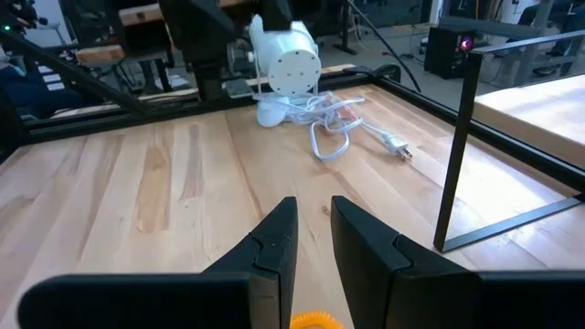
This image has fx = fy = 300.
the point at (30, 269) distance to camera ... 29.5 cm
depth of the point at (281, 144) ... 47.6 cm
the point at (445, 58) distance from viewpoint ... 312.2 cm
camera depth of the point at (366, 224) ... 8.2 cm
farthest of the point at (248, 79) and the point at (83, 160) ... The point at (248, 79)
